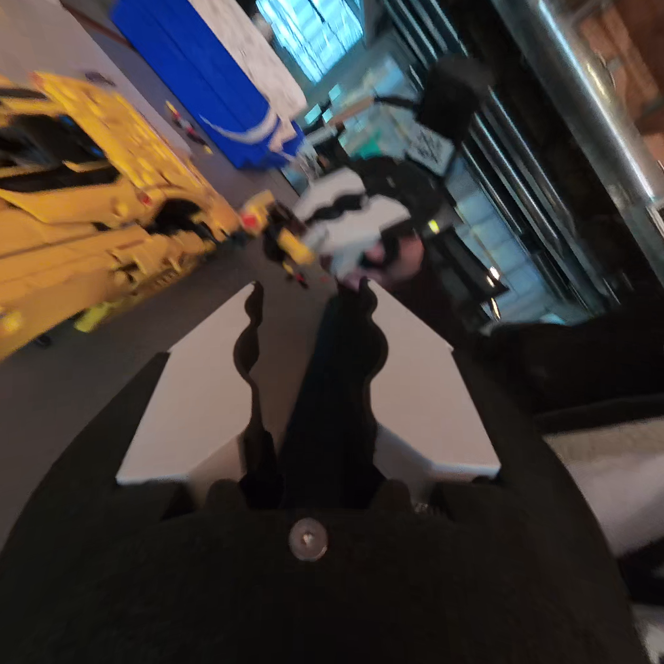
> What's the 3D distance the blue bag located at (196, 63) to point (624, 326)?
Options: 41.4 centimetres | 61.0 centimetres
61.0 centimetres
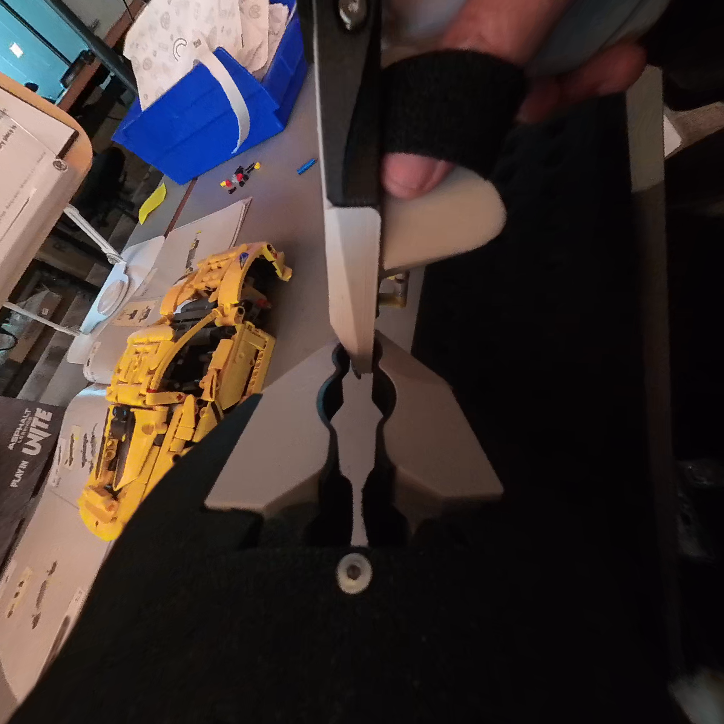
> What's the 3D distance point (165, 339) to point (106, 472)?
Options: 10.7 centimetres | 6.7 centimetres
10.7 centimetres
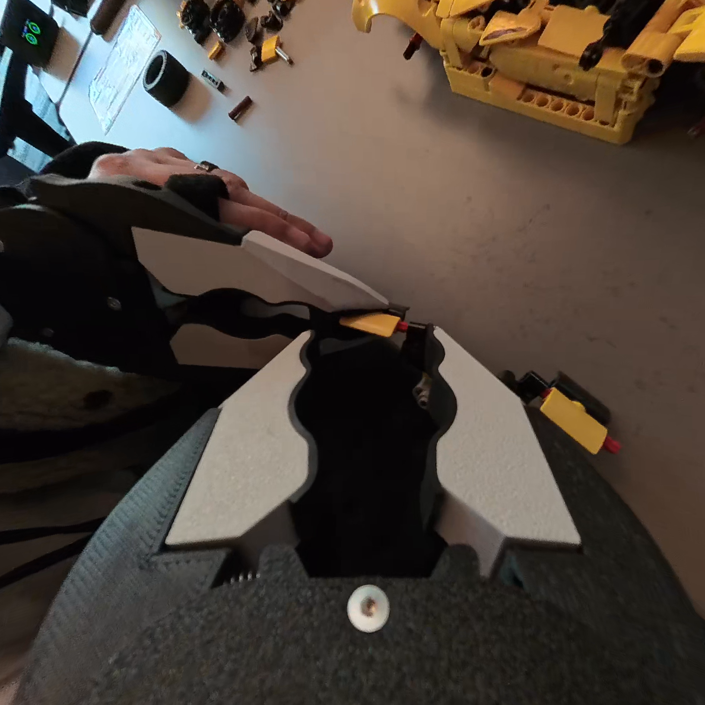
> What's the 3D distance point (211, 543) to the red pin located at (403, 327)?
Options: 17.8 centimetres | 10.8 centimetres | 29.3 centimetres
10.8 centimetres
